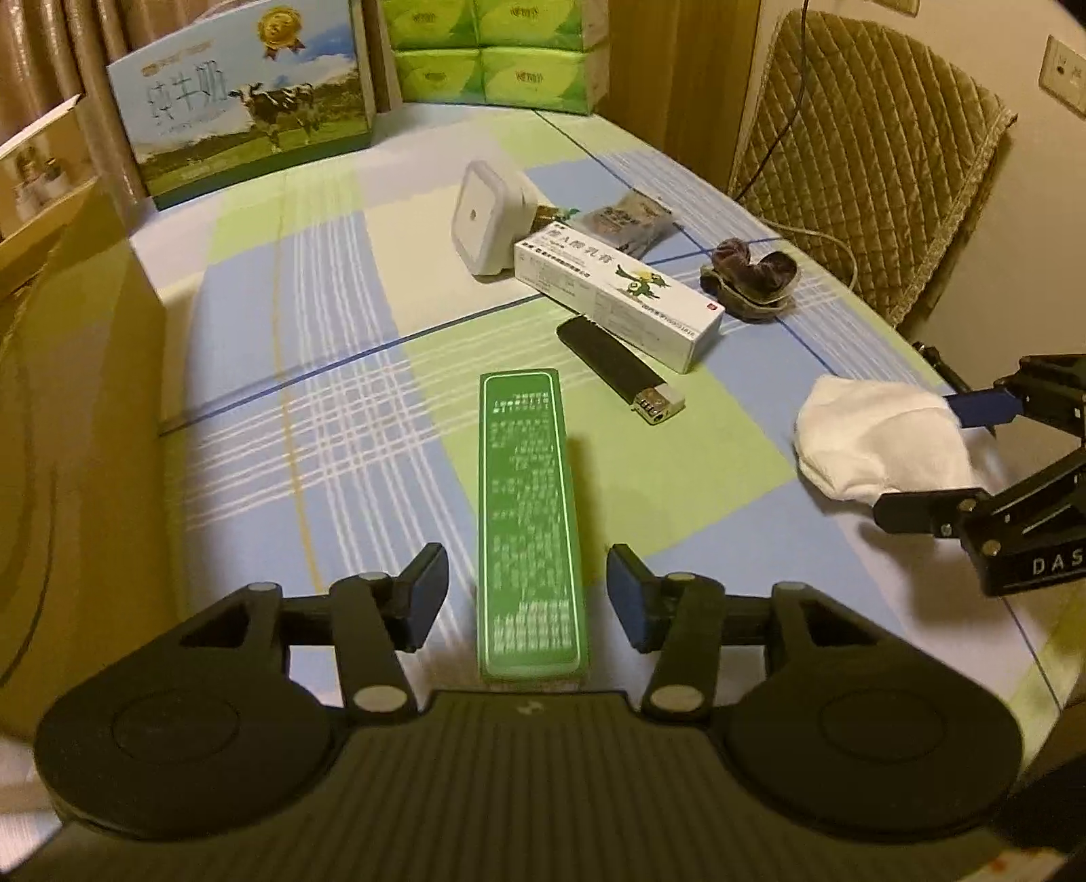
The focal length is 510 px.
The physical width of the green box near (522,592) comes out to 2.8 cm.
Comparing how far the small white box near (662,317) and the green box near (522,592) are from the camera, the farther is the small white box.
